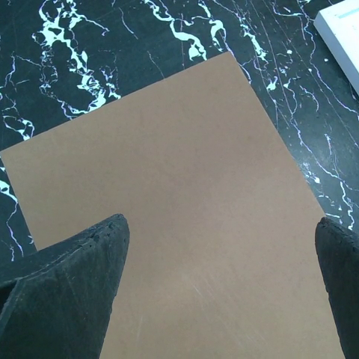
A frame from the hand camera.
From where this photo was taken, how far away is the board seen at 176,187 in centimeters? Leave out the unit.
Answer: 37.6
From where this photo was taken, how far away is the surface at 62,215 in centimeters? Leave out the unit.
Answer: 38.2
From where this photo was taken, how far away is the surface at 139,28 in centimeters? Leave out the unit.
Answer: 43.1
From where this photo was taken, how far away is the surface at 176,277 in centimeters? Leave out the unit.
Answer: 35.3
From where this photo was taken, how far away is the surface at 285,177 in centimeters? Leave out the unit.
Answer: 36.6
